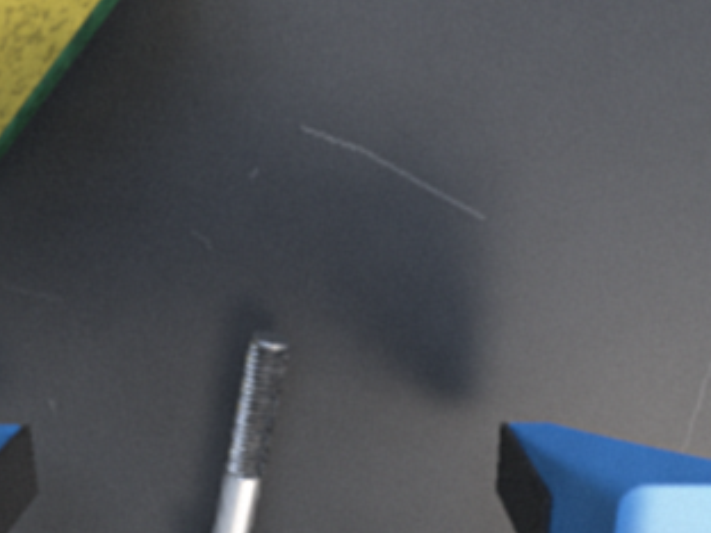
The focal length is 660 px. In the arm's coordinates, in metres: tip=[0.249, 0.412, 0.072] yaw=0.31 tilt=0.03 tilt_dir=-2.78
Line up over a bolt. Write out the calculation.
Bolt: at (247, 454)
Spot straight below the gripper: (275, 416)
Offset right in the image ≈ -0.004 m
Offset up in the image ≈ -0.004 m
Image right, in the arm's axes = (cos(yaw), sin(yaw)) = (cos(0.31), sin(0.31)) = (0.952, 0.305)
Image up, in the arm's axes = (-sin(yaw), cos(yaw)) = (-0.305, 0.952)
Move = offset right × image right + offset up × image up = -0.004 × (0.952, 0.305) + (-0.004) × (-0.305, 0.952) = (-0.003, -0.005) m
Goal = tip + move = (0.249, 0.412) + (-0.003, -0.005) = (0.246, 0.407) m
Distance to move = √((-0.003)² + (-0.005)²) = 0.006 m
Already lined up (within 0.02 m)? 0.006 < 0.02, so yes
